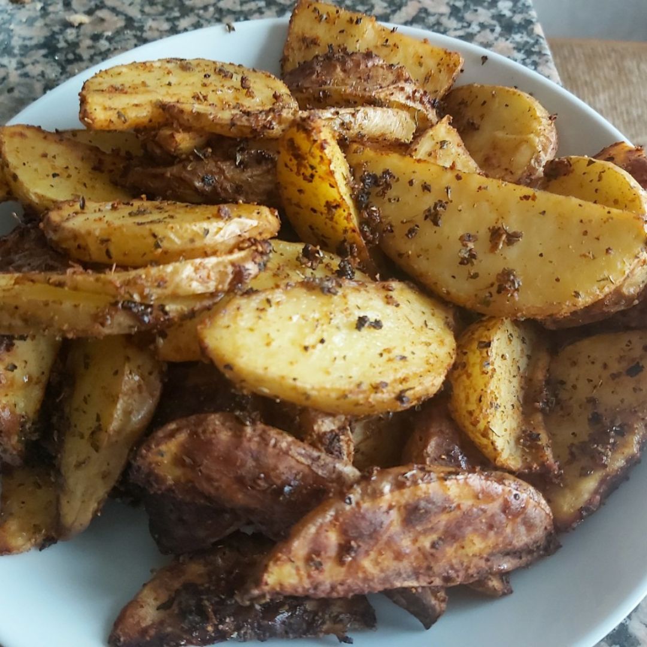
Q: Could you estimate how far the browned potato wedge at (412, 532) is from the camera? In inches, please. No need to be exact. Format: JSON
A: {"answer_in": 10}
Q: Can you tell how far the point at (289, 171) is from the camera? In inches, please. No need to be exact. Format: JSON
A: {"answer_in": 12}
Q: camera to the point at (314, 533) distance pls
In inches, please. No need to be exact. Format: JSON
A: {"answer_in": 10}
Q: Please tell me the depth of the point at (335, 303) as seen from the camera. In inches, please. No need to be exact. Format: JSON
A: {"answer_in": 11}
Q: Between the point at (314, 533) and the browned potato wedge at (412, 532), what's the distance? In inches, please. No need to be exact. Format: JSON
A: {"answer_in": 1}
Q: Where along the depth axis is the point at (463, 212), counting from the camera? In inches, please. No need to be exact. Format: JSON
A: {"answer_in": 12}
